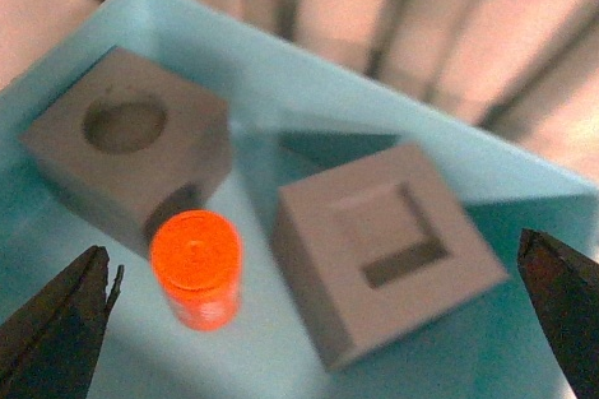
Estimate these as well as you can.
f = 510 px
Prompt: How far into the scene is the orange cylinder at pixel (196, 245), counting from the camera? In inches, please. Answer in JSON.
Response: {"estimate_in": 10.3}

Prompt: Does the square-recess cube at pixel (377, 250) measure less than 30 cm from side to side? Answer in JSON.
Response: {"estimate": true}

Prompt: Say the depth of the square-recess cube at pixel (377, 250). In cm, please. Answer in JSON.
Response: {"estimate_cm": 26.7}

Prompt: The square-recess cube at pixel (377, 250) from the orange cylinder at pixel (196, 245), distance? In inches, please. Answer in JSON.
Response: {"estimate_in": 3.7}

